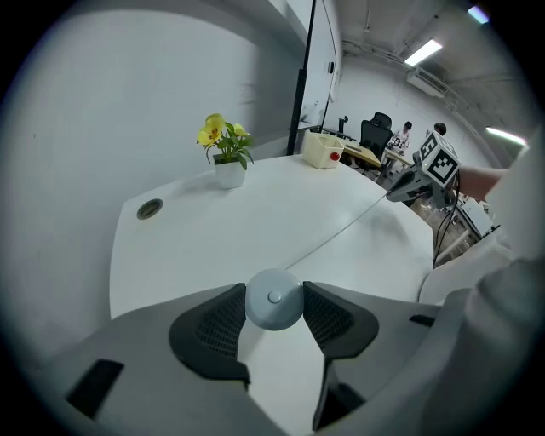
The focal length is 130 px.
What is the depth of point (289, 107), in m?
1.016
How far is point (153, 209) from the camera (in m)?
0.224
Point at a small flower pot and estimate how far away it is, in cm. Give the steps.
Location: (230, 174)
Endpoints: (215, 173), (244, 168)
Span in the image = sqrt((244 - 215)**2 + (173 - 168)**2) = 29 px
Real span ~ 6.2 cm
Depth = focal length * real span / span in the image = 130 * 6.2 / 29 = 27.8 cm
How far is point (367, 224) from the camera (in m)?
0.262
